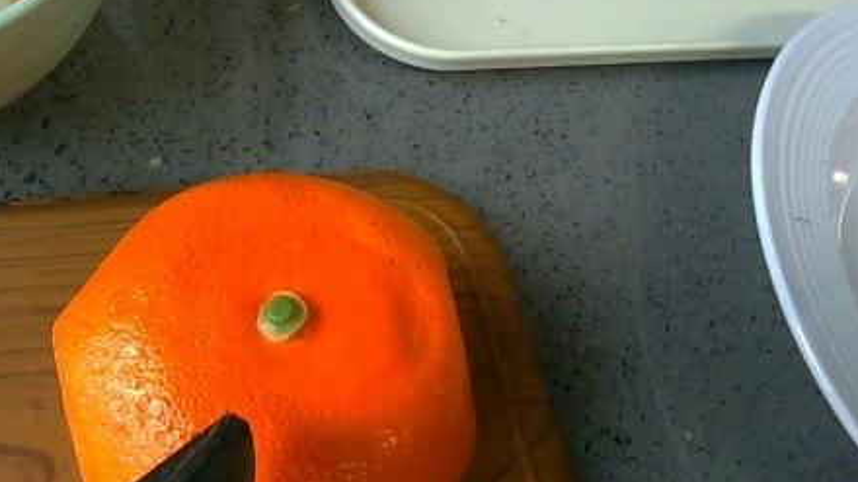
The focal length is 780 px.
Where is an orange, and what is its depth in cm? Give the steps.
Location: (355, 401)
Edges: (69, 423), (463, 345)
Apparent span = sqrt((463 - 69)**2 + (423 - 345)**2) = 402 px
True span ~ 6.7 cm
Depth = focal length * true span / apparent span = 780 * 6.7 / 402 = 13.0 cm
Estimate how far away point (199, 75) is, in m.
0.217
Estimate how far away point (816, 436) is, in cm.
22.5
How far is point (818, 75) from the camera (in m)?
0.245
